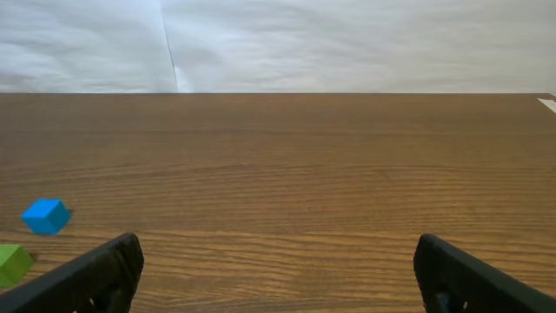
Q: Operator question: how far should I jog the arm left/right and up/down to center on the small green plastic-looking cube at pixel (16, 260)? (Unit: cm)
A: The horizontal and vertical correction to target the small green plastic-looking cube at pixel (16, 260) is 23.7 cm to the left and 12.7 cm down.
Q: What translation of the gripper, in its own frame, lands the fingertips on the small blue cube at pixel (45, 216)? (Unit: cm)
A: Using the gripper's own axes, the move from the fingertips to the small blue cube at pixel (45, 216) is 24.4 cm to the left, 11.8 cm down and 15.3 cm forward.
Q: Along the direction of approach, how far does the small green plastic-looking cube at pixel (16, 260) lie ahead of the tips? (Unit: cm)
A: The gripper's remaining advance to be level with the small green plastic-looking cube at pixel (16, 260) is 10.4 cm.
